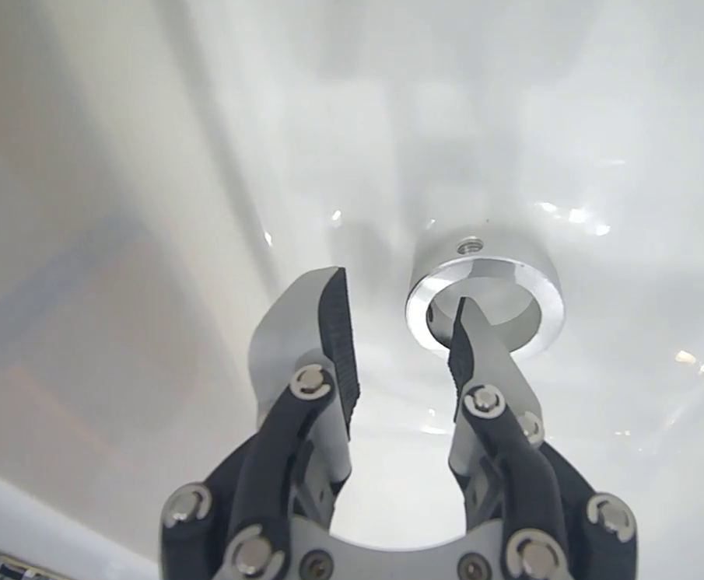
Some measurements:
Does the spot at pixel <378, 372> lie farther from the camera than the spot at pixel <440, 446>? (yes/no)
no
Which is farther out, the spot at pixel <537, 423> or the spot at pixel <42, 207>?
That's the spot at pixel <42, 207>.
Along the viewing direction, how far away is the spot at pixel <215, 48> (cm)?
It's 10.2 cm away.
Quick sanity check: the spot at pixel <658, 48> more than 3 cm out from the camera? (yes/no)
yes
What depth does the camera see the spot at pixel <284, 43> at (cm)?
Around 9.7 cm.
